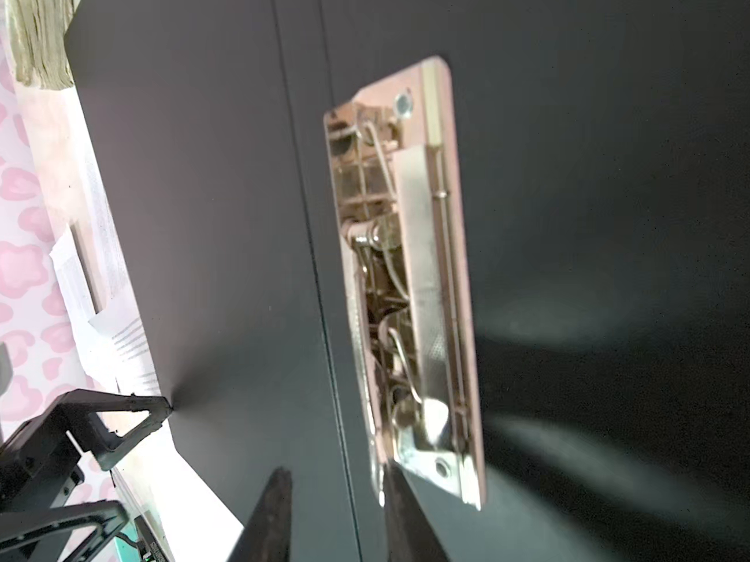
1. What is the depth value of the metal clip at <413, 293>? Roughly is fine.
0.09 metres
